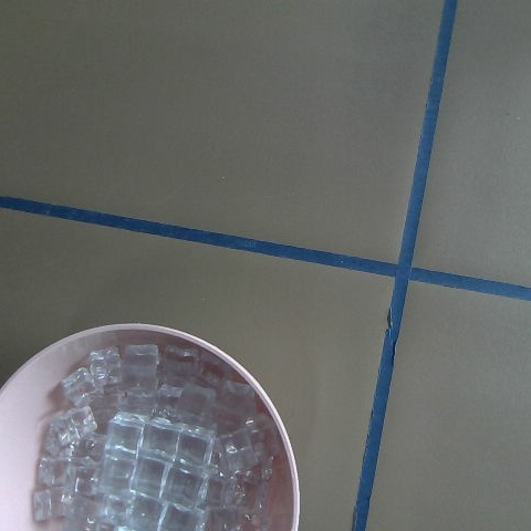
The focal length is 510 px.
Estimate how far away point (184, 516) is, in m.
0.335
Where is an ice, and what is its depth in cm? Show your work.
Pixel: (148, 475)
Endpoints: (144, 494), (152, 458)
Span in the image = sqrt((152 - 144)^2 + (494 - 458)^2) = 37 px
Actual span: about 2.4 cm
Distance = focal length * actual span / span in the image = 510 * 2.4 / 37 = 33.1 cm
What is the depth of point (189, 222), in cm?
40.7
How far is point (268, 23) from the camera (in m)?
0.414
